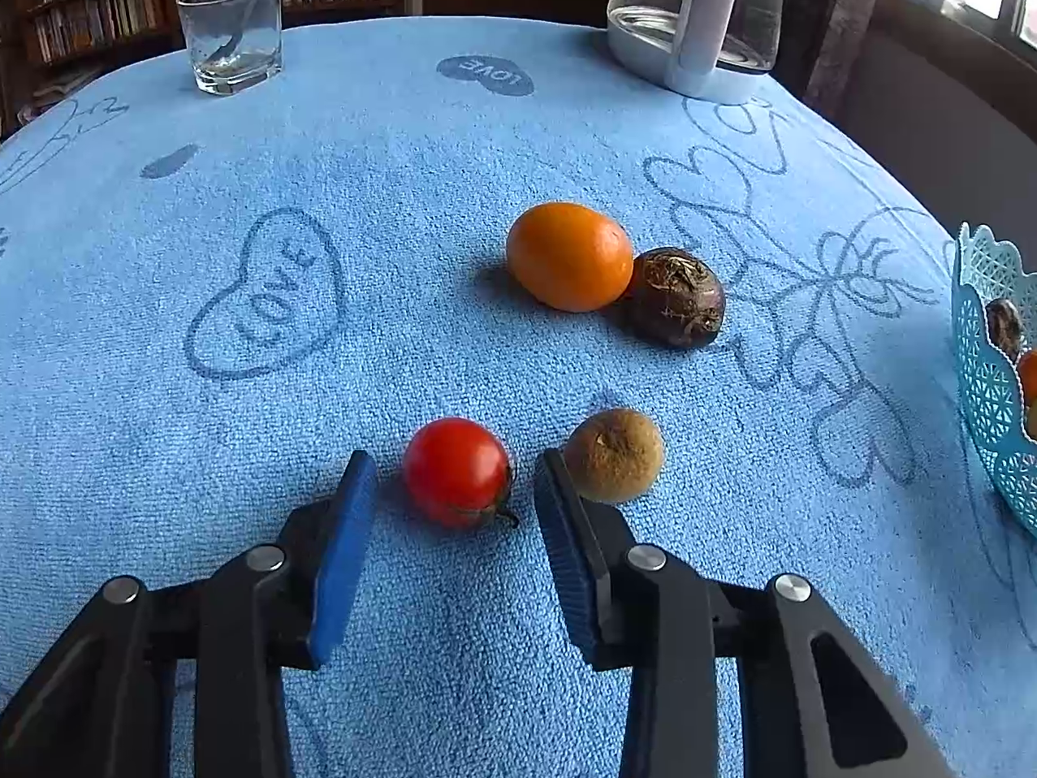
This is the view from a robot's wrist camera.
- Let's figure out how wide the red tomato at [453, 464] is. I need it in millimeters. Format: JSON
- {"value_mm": 25}
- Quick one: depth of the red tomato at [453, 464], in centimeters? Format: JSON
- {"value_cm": 11.0}
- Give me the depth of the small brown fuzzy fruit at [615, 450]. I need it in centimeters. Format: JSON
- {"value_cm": 11.7}
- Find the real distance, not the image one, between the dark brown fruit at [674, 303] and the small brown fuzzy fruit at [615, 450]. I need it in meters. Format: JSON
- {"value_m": 0.063}
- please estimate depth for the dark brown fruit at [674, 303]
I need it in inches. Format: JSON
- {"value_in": 6.0}
